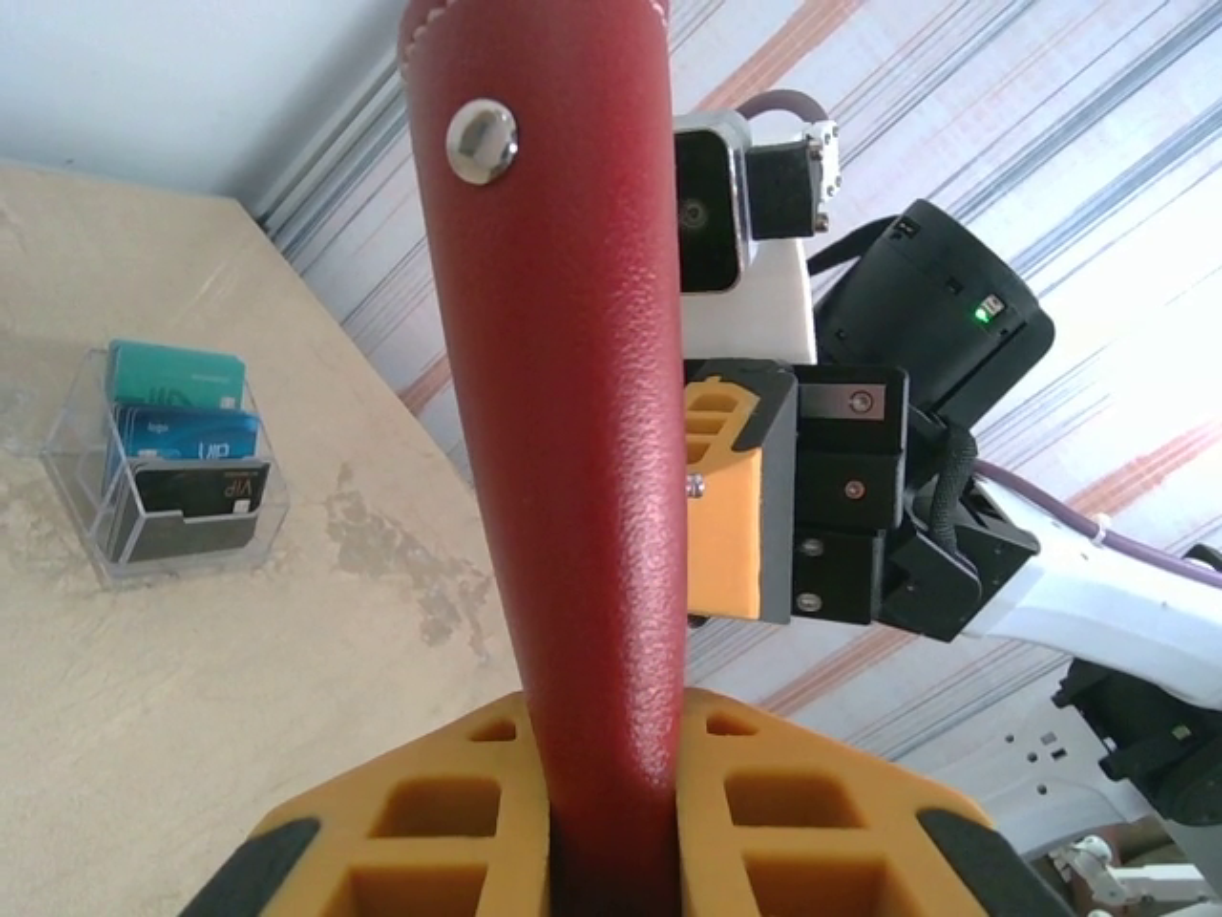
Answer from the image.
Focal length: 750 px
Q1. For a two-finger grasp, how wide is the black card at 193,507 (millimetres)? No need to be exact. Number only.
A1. 55

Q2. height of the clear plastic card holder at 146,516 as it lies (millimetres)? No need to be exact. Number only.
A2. 53

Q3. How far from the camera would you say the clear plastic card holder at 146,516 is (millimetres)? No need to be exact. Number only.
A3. 387

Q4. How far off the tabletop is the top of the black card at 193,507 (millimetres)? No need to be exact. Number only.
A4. 53

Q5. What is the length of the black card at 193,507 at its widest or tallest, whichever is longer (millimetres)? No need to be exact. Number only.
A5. 84

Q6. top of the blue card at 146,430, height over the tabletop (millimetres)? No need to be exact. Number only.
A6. 58

